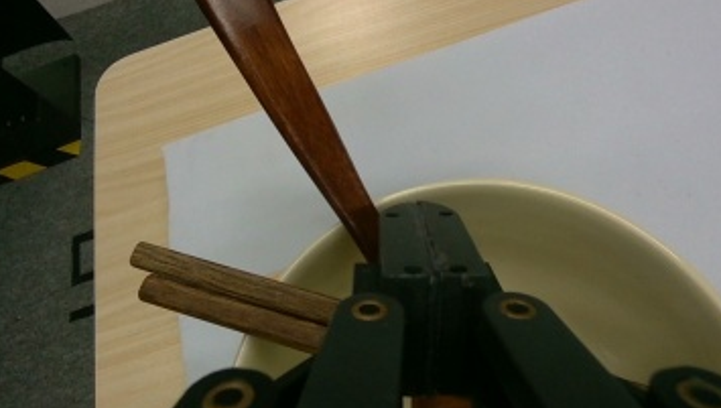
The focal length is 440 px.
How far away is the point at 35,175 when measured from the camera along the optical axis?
1136 millimetres

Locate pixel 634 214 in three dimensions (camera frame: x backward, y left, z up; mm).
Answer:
(-172, -111, -4)

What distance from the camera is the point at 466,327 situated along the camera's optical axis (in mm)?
78

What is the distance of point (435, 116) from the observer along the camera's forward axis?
20.9 centimetres

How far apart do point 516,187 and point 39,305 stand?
45.64 inches

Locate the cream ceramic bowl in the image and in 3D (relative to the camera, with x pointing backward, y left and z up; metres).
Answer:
(600,258), at (-0.114, -0.064, -0.015)

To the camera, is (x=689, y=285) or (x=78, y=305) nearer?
(x=689, y=285)

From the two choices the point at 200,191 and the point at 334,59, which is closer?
the point at 200,191

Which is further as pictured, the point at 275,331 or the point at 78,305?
the point at 78,305

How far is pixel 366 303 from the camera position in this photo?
0.07 metres

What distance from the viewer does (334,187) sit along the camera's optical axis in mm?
95

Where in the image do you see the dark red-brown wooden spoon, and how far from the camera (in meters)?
(285, 94), 0.110 meters

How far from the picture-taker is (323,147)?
108 mm

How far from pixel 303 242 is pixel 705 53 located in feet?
0.66

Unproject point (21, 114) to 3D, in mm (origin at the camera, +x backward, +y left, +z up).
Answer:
(-1165, 873, 230)

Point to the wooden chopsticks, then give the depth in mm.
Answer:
(224,297), 97 mm

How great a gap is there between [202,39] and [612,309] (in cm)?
27.9

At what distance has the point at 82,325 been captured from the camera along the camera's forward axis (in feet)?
3.08

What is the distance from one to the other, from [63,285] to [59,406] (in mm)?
254

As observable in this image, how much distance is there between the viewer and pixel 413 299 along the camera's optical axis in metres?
0.08
